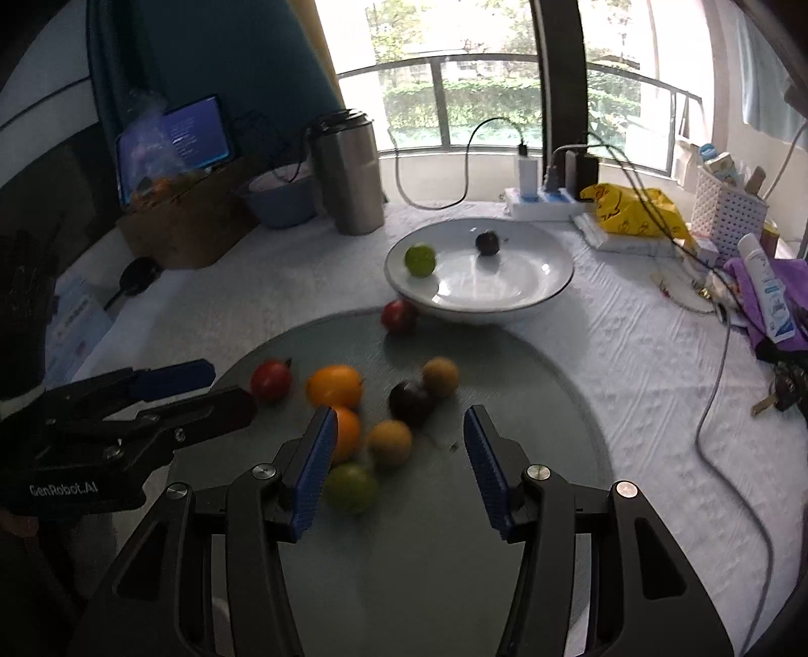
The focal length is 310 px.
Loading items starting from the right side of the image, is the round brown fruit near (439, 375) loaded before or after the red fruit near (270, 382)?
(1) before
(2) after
1
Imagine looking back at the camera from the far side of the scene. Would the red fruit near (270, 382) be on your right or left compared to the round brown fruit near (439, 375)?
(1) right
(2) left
1
